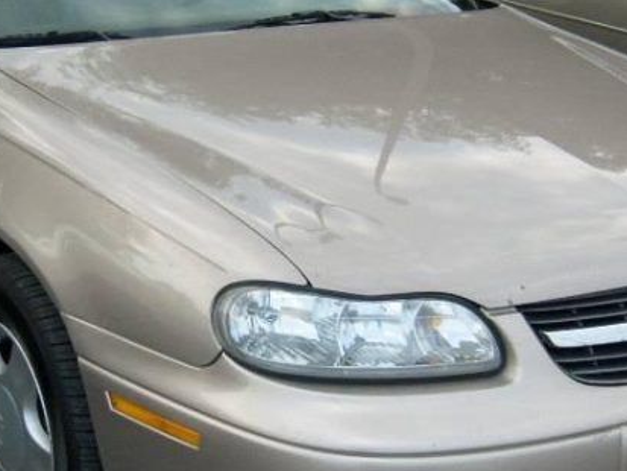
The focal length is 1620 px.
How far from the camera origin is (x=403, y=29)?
410 centimetres

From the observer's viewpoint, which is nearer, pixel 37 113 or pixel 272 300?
pixel 272 300

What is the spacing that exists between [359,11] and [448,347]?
5.16 feet

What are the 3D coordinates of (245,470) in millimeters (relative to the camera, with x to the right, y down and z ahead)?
(-118, 404, 2779)

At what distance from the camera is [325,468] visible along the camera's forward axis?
2.73 m

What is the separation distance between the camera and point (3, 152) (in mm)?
3351

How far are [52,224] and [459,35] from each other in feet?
4.59

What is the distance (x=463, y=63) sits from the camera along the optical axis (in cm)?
389

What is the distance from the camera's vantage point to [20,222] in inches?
126

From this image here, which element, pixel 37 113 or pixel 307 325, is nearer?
pixel 307 325

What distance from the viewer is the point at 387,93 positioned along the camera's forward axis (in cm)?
362

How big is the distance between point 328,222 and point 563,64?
1242 mm

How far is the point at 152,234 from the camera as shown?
9.79 feet

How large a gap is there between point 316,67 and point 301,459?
127cm

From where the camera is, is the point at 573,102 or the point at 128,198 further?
the point at 573,102

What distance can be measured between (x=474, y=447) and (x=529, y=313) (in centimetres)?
29

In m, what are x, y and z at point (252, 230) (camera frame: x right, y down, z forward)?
(-0.11, -0.01, 2.94)

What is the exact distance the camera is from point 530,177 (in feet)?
10.6

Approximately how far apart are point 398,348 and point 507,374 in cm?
20

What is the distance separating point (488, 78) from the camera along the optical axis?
3.80 meters

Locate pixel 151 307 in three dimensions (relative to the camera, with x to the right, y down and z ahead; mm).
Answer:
(-293, 130, 2912)

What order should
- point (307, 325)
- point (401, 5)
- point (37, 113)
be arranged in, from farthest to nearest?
point (401, 5) → point (37, 113) → point (307, 325)

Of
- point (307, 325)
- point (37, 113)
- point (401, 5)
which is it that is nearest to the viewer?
point (307, 325)
